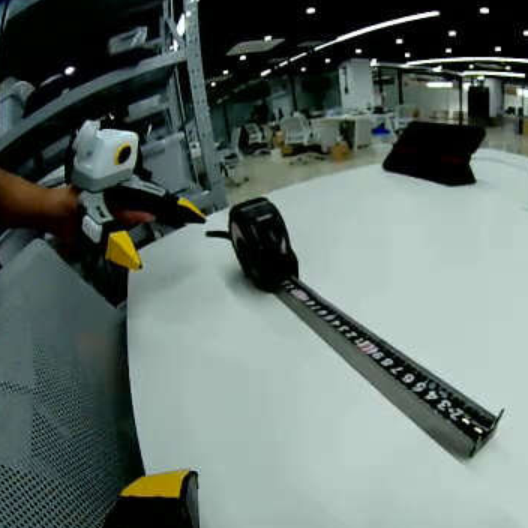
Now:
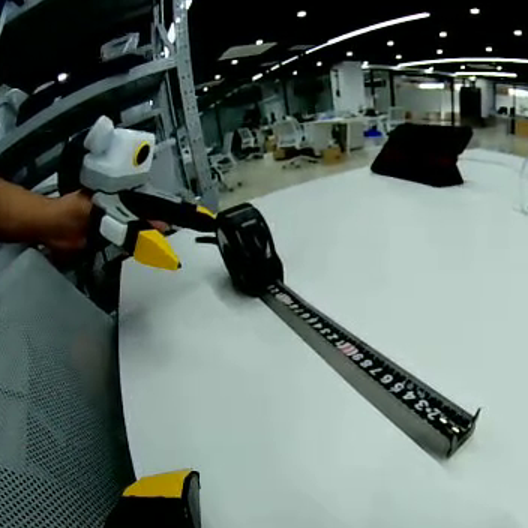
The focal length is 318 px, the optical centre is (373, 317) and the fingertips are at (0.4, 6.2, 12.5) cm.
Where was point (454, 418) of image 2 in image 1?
[477, 418]
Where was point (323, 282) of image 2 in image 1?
[332, 278]
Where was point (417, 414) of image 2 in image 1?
[440, 414]
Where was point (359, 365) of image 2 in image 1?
[379, 363]
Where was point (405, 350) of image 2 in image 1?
[424, 348]
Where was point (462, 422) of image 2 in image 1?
[485, 422]
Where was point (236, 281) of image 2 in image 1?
[249, 275]
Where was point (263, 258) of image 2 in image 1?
[278, 253]
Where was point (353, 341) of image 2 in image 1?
[372, 339]
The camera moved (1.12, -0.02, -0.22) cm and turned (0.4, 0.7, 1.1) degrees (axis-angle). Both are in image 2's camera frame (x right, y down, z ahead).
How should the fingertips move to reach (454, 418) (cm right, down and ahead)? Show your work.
In image 1: (477, 418)
Lens distortion: too large to triangulate
Depth: about 17.0 cm
Right of the camera: about 4.6 cm
Down from the camera: about 5.7 cm
Offset = (right, down, depth) - fingertips = (4.6, 5.7, 17.0) - (0.4, 6.2, 12.5) = (4.2, -0.5, 4.5) cm
Between the fingers? no
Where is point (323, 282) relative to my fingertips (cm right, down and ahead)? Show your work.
In image 1: (332, 278)
Lens distortion: too large to triangulate
Depth: about 31.7 cm
Right of the camera = (x - centre x) * depth / focal length = (323 - 373) * 31.7 / 318 = -5.0 cm
Down from the camera = (y - centre y) * depth / focal length = (282 - 317) * 31.7 / 318 = -3.5 cm
Offset = (right, down, depth) - fingertips = (-5.0, -3.5, 31.7) - (0.4, 6.2, 12.5) = (-5.4, -9.7, 19.2) cm
Between the fingers? no
